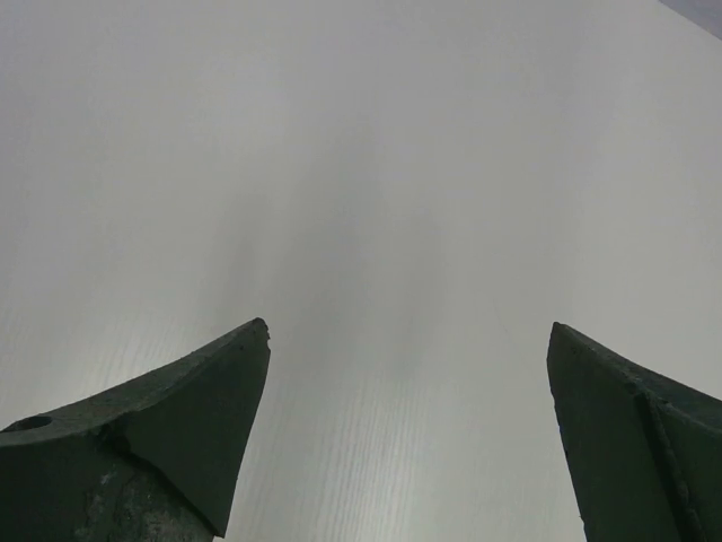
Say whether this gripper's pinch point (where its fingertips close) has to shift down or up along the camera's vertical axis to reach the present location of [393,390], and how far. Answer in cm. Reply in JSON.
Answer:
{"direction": "down", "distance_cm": 6.6}

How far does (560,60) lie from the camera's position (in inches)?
17.94

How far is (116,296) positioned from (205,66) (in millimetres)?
170

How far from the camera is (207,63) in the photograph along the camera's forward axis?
1.162ft

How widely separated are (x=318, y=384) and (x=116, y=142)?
7.98 inches

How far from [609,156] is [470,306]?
0.221 meters

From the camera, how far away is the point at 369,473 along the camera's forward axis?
1.076 feet

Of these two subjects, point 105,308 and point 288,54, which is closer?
point 105,308

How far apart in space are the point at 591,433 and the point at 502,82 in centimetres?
38.8

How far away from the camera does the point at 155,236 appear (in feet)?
1.055

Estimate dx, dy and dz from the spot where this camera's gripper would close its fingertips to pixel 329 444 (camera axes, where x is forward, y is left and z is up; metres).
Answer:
(0.177, 0.034, -0.096)

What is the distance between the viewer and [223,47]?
0.360m

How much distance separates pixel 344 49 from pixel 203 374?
345mm

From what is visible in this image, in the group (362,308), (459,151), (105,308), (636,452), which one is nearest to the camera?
(636,452)

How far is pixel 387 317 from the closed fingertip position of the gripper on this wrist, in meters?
0.206

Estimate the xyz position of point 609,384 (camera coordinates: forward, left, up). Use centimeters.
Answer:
(9.9, -5.3, -2.4)

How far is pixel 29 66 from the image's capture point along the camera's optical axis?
322 mm

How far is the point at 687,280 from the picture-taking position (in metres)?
0.449

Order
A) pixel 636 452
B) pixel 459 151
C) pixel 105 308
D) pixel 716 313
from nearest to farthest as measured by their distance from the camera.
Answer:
pixel 636 452, pixel 105 308, pixel 459 151, pixel 716 313

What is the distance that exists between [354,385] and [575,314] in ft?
0.668

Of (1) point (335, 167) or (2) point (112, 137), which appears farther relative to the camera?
(1) point (335, 167)

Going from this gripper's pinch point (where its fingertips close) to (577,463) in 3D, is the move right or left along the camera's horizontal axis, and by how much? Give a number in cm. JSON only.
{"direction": "right", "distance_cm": 4.0}

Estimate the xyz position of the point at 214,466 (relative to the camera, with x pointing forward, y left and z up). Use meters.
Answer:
(0.111, 0.032, -0.044)

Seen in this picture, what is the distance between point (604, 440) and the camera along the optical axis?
0.101 m

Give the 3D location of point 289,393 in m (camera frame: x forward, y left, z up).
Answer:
(0.325, 0.046, -0.080)

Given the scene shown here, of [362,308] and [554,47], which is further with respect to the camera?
[554,47]

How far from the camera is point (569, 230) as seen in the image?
418mm
